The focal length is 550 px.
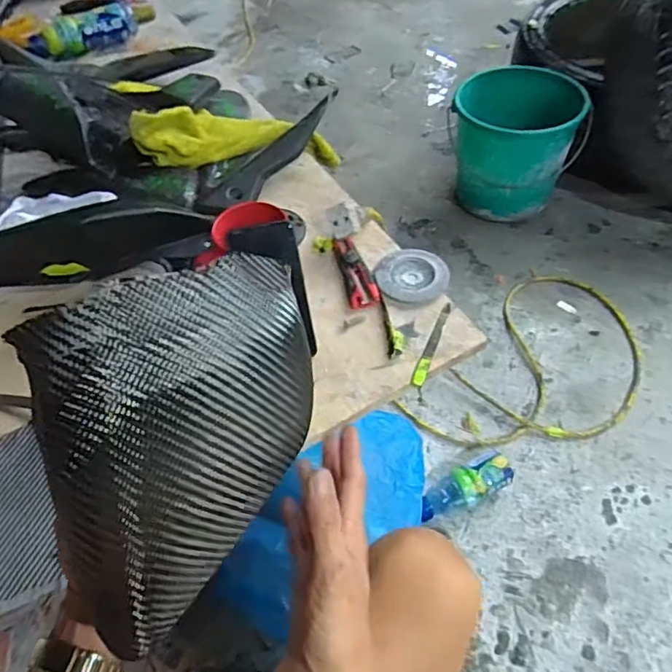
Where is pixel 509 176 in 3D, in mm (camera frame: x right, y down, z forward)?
(376, -348, 1202)

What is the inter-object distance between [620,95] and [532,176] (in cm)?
21.9

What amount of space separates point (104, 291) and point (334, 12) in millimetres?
2259

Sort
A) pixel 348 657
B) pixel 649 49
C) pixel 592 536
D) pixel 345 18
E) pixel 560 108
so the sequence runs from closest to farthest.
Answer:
pixel 348 657 → pixel 592 536 → pixel 649 49 → pixel 560 108 → pixel 345 18

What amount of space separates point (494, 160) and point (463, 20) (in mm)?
1073

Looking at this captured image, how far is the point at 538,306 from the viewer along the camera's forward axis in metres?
1.166

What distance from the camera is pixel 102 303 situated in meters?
0.283

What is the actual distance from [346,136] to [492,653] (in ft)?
4.354

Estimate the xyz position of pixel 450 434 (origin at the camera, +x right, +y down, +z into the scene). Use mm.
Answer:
(206, 178, 999)

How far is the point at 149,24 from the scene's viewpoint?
3.866ft

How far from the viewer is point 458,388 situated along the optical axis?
105.5cm

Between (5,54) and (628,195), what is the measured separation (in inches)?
52.19

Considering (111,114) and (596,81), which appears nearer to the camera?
(111,114)

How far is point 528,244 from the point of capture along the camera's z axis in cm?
127.7

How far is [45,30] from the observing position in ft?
3.531

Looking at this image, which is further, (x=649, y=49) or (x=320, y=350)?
(x=649, y=49)

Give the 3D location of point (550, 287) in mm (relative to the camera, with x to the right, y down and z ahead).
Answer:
(464, -105, 1194)

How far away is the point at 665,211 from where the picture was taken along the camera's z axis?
3.906 ft

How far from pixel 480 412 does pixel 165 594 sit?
2.611ft

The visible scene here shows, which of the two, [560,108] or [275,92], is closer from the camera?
[560,108]

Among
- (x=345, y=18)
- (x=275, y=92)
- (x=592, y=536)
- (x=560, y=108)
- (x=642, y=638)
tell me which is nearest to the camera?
(x=642, y=638)

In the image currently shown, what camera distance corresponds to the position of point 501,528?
898mm

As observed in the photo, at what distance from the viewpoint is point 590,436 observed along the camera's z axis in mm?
971
